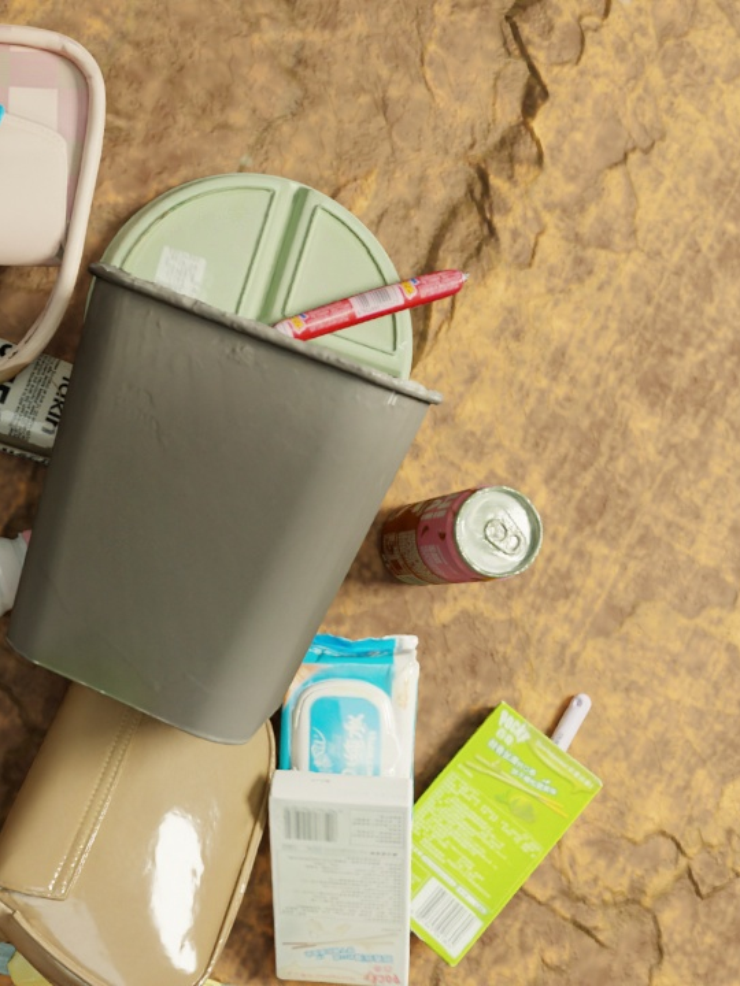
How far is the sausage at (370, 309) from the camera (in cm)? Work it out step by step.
Opposite edges: (283, 333), (468, 274)
Actual size ≈ 13.0 cm
Apparent size = √((468 - 283)² + (333 - 274)²) = 194 px
Focal length ≈ 1260 px
Depth = focal length · actual size / apparent size = 1260 · 13.0 / 194 = 84.4 cm
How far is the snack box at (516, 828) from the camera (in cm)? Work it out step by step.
Opposite edges: (590, 702), (411, 921)
Actual size ≈ 18.8 cm
Apparent size = √((590 - 411)² + (921 - 702)²) = 283 px
Depth = focal length · actual size / apparent size = 1260 · 18.8 / 283 = 83.7 cm
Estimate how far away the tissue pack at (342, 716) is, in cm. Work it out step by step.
Opposite edges: (344, 637), (344, 775)
Actual size ≈ 8.9 cm
Apparent size = 775 - 637 = 138 px
Depth = focal length · actual size / apparent size = 1260 · 8.9 / 138 = 81.3 cm
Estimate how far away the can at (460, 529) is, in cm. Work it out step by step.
Opposite edges: (379, 545), (542, 527)
Actual size ≈ 10.4 cm
Apparent size = √((542 - 379)² + (545 - 527)²) = 164 px
Depth = focal length · actual size / apparent size = 1260 · 10.4 / 164 = 79.9 cm
